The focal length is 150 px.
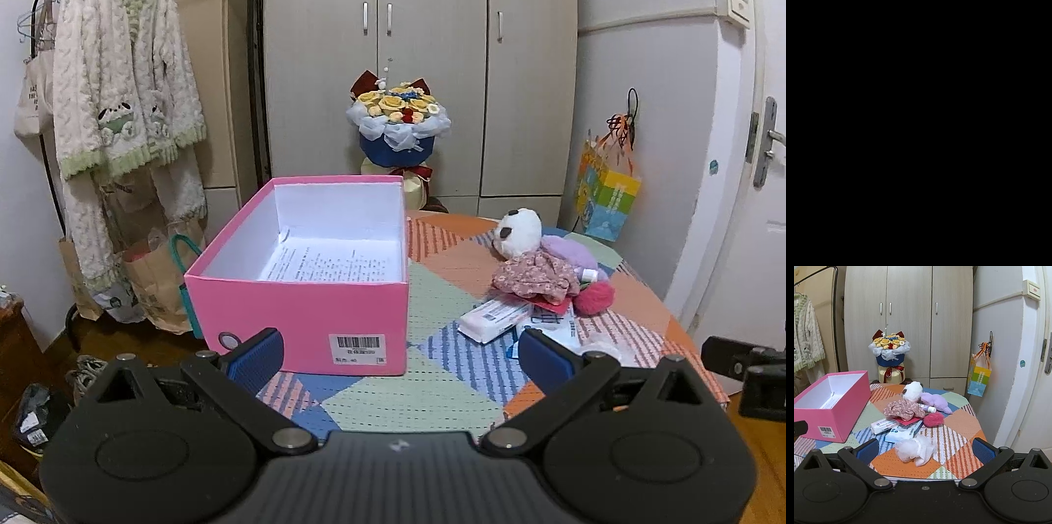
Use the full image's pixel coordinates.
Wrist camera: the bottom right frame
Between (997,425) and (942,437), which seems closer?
(942,437)

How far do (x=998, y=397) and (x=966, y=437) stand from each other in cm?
51.2

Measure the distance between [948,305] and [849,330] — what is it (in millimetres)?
813

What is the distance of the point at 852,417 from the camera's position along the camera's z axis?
408 mm

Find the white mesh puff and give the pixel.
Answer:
[916, 449]

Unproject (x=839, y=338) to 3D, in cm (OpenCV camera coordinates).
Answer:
(-79.9, -55.9, 118.3)

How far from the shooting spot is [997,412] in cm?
79.4

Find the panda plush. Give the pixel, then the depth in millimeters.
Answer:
[913, 390], 524 millimeters

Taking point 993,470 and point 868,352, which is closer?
point 993,470

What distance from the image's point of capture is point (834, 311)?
74.6 centimetres

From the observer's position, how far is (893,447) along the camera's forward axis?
35.4 cm

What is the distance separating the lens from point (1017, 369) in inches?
23.97

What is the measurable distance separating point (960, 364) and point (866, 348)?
80.4 centimetres

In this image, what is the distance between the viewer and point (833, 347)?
1.140m

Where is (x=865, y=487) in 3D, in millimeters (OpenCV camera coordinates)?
(-23, 36, 47)

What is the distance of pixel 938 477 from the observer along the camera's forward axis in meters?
0.274

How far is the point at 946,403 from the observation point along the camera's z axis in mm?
514

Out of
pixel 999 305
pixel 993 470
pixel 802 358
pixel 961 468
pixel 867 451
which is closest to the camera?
pixel 993 470

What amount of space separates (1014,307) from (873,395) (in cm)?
81.5

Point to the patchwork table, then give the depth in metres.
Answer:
(963, 423), 0.458 metres
